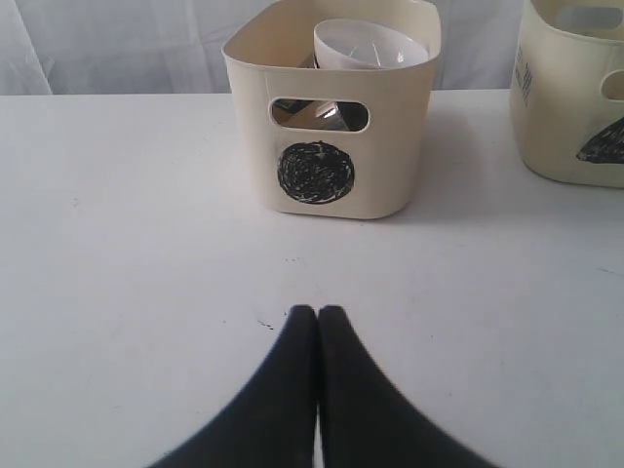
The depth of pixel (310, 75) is 34.8 centimetres.
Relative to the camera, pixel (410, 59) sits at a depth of 46.4 centimetres.
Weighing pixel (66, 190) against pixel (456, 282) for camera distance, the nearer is pixel (456, 282).
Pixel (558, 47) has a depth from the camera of 42.0 centimetres.
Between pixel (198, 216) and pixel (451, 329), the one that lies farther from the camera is pixel (198, 216).
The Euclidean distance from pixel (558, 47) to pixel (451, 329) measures 26.7 centimetres.
